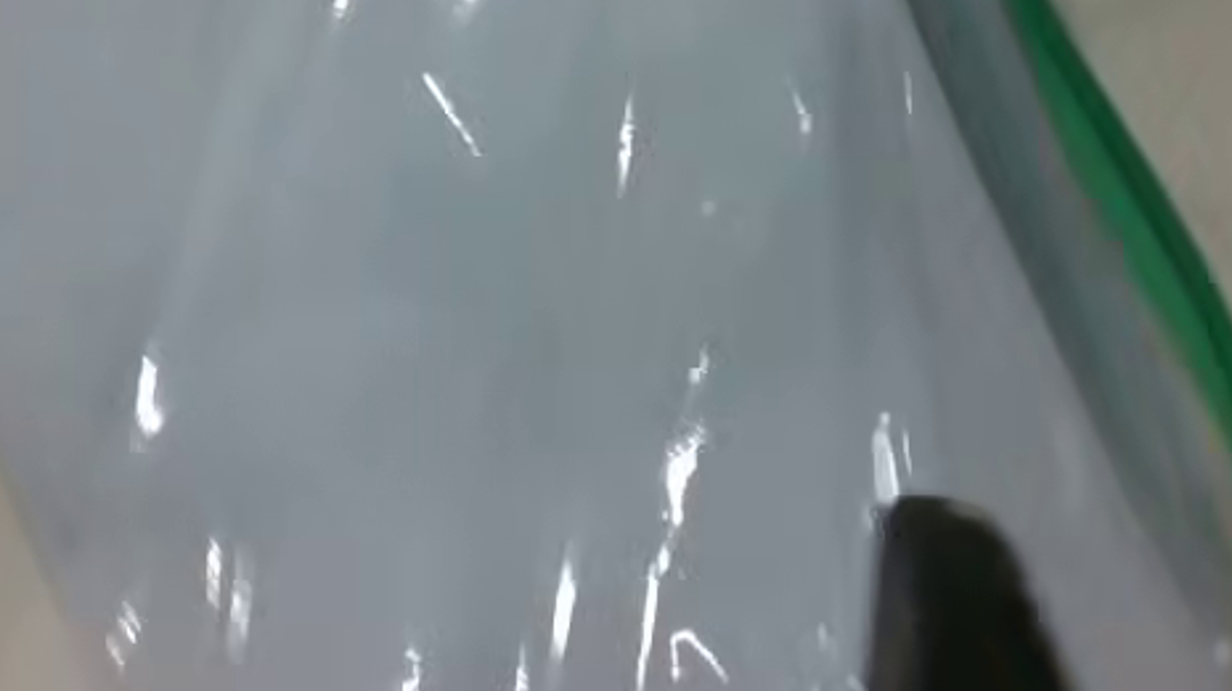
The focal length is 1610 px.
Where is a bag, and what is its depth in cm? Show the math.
Location: (427, 266)
Edge pixels: (22, 518), (1082, 66)
Size in pixels = √((1082 − 22)² + (518 − 66)²) = 1152 px
Real size ≈ 21.3 cm
Depth = focal length × real size / size in pixels = 1610 × 21.3 / 1152 = 29.8 cm
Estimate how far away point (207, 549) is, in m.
0.297
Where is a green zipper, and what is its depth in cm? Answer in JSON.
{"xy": [1061, 78], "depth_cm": 25.6}
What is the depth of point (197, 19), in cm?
32.9
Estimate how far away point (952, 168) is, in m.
0.258
